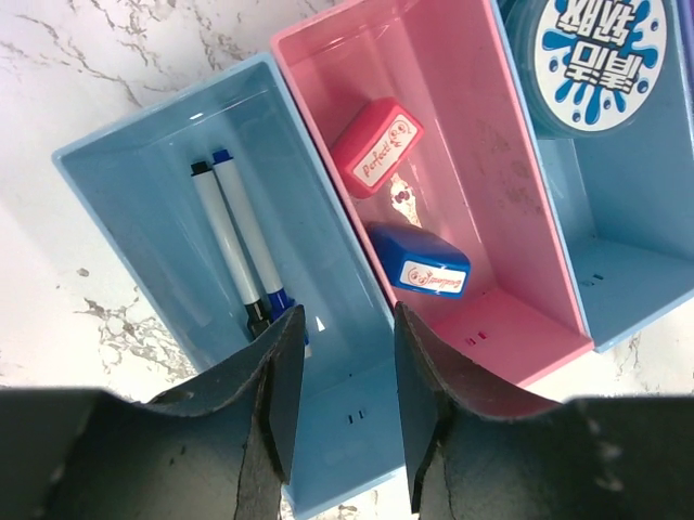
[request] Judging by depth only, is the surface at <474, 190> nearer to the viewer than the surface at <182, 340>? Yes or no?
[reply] no
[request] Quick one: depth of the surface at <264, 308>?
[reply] 219 mm
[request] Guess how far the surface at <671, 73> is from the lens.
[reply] 172 mm
